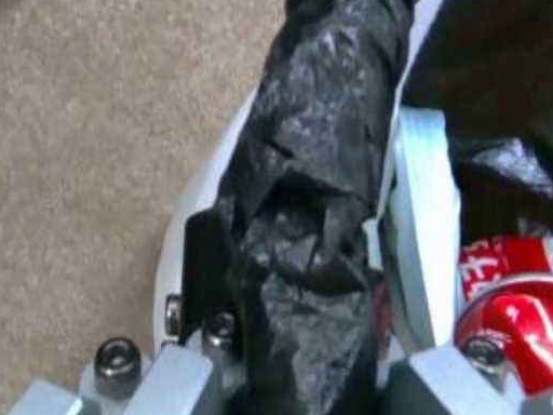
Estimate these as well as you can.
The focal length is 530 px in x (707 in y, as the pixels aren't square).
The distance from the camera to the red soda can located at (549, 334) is 7.1 inches.
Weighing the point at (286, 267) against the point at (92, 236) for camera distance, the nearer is the point at (286, 267).
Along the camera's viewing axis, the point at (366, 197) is 4.1 inches out.
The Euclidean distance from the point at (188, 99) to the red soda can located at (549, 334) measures 12.4 inches.
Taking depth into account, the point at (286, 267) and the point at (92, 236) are 12.3 inches apart.
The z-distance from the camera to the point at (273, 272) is 3.7 inches.
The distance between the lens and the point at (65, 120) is 15.5 inches.
